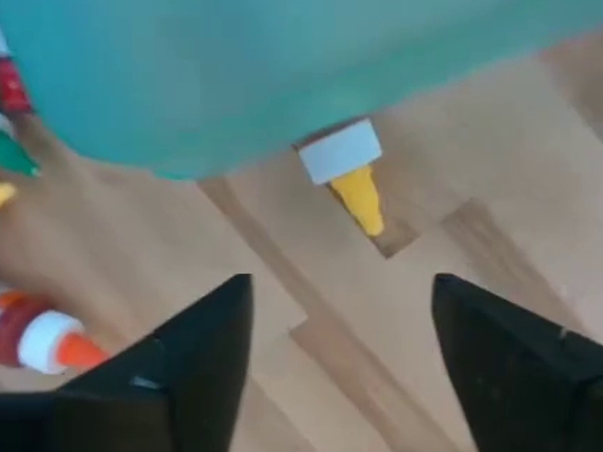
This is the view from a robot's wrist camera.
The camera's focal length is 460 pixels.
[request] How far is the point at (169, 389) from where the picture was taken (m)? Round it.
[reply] Roughly 0.06 metres.
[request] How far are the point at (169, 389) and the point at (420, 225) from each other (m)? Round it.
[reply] Roughly 0.14 metres.
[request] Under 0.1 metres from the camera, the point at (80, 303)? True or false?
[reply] False.
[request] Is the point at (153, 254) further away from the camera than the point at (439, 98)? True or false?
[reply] True.
